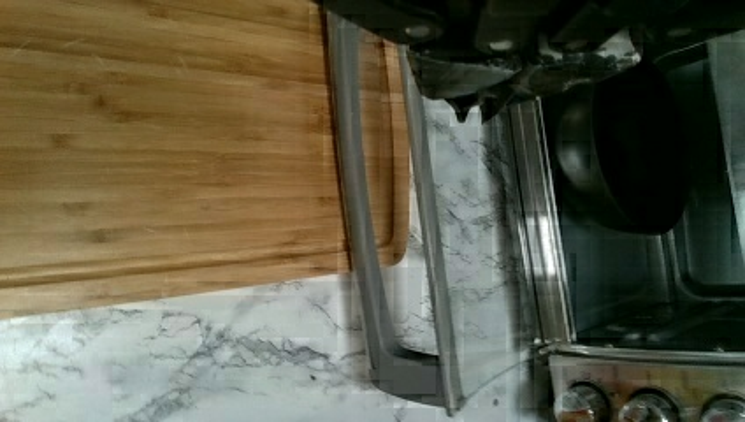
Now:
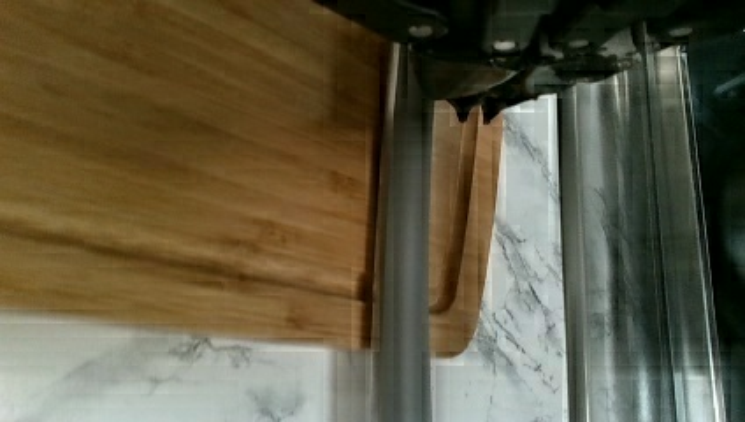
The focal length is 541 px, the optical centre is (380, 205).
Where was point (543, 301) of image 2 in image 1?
[458, 216]
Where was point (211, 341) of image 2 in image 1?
[285, 282]
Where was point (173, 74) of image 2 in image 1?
[243, 181]
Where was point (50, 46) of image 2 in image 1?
[197, 190]
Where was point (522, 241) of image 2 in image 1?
[440, 186]
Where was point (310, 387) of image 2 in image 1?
[331, 291]
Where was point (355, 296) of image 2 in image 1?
[343, 249]
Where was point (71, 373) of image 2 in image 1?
[237, 306]
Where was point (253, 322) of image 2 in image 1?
[300, 273]
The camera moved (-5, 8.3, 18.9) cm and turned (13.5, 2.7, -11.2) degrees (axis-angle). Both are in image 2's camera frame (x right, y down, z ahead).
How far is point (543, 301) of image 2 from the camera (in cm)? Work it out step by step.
Match in image 1: (458, 216)
Lens distortion: small
Without the rotation = (458, 216) rotated by (-13.5, -2.7, 11.2) degrees = (418, 359)
Parallax in x = 418 - 543 = -125 px
Pixels from centre = 418 - 380 = 38 px
Depth = (focal length * move right - pixels from centre * move ahead) / parallax = (541 * (-5) - 38 * 18.9) / (-125) = (-2705 - 718.2) / (-125) = -3423.2 / (-125) = 27.4 cm
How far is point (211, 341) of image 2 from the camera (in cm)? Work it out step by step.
Match in image 1: (285, 282)
Lens distortion: small
Without the rotation = (285, 282) rotated by (-13.5, -2.7, 11.2) degrees = (225, 395)
Parallax in y = 395 - 341 = 54 px
Pixels from centre = 395 - 205 = 190 px
Depth = (focal length * move down - pixels from centre * move ahead) / parallax = (541 * 8.3 - 190 * 18.9) / 54 = (4490.3 - 3591) / 54 = 899.3 / 54 = 16.7 cm
